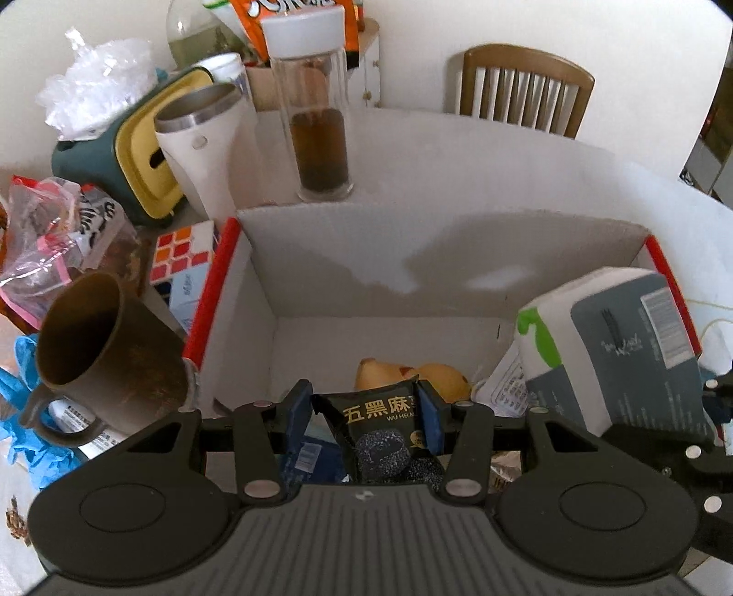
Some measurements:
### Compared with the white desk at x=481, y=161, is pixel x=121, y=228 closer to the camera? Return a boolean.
true

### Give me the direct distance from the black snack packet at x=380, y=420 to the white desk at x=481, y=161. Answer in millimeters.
Estimated: 376 mm.

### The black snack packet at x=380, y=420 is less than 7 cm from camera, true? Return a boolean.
false

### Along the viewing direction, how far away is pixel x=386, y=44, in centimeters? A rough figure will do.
Roughly 84 cm from the viewpoint.

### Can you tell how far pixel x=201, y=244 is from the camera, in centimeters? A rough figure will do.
Maybe 25 cm.

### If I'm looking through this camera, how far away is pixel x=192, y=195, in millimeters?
Estimated at 274 mm.

